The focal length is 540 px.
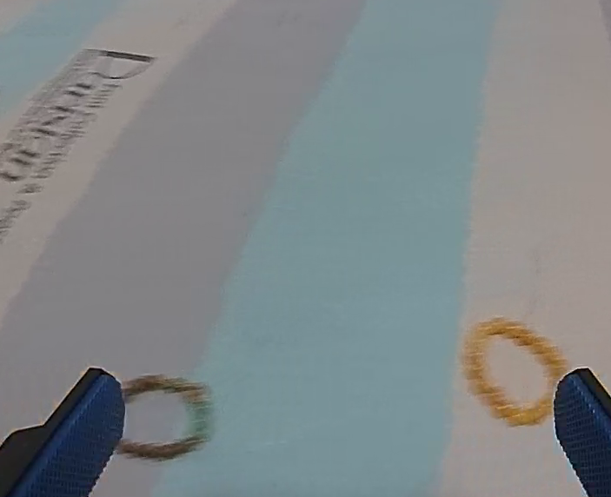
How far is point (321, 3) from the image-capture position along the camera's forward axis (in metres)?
0.563

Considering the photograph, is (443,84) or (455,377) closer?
(455,377)

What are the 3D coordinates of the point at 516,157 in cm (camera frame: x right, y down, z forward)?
(17.1, -7.3, 40.7)

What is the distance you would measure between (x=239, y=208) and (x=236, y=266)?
50 millimetres

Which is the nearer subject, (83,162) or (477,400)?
(477,400)

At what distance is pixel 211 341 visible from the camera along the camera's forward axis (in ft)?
1.050

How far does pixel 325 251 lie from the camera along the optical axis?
0.358 m

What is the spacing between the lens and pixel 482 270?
1.125ft

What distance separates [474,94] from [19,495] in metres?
0.470

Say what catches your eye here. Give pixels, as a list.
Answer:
- brown bead bracelet (168, 416)
- yellow bead bracelet (511, 371)

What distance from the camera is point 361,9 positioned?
55.1 cm

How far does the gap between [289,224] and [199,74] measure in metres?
0.210

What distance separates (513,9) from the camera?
54.5 centimetres

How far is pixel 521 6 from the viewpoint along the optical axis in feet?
1.800

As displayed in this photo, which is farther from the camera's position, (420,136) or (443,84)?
(443,84)

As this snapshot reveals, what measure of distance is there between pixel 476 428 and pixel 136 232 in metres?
0.262

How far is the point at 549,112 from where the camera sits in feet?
1.443

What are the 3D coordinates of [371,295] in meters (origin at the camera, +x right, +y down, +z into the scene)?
(0.041, 0.030, 0.335)
